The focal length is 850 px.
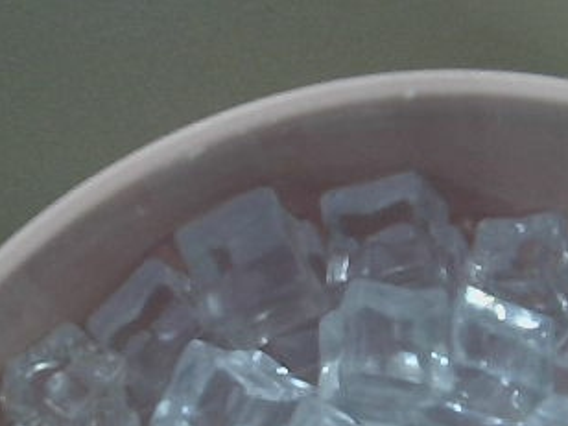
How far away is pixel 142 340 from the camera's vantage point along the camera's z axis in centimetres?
17.3

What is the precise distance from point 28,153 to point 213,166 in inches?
3.71

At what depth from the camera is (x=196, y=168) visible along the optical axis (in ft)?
0.43

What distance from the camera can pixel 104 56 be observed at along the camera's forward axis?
21.5 centimetres

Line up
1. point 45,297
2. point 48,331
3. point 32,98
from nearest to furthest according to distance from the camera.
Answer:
point 45,297, point 48,331, point 32,98

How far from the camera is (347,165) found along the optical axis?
163 millimetres

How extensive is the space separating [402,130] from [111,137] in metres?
0.10

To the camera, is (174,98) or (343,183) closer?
(343,183)

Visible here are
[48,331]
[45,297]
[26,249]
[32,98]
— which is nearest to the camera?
[26,249]

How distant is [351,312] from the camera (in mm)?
169

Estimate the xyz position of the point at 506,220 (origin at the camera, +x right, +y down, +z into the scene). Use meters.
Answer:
(0.046, 0.002, 0.183)

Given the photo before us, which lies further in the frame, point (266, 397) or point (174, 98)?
point (174, 98)

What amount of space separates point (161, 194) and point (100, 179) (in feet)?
0.06

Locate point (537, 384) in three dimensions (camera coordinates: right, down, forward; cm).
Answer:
(5.1, 3.5, 17.6)

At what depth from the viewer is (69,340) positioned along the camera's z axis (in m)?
0.17

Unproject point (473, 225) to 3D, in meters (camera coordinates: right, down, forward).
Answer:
(0.039, 0.003, 0.182)

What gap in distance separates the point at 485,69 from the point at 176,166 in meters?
0.13

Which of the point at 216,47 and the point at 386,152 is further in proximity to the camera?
the point at 216,47

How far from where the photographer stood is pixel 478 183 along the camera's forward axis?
175 mm

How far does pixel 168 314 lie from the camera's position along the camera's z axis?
17.3 cm

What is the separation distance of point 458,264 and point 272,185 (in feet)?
0.14

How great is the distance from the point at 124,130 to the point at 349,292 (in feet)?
0.26

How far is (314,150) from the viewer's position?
0.488 ft
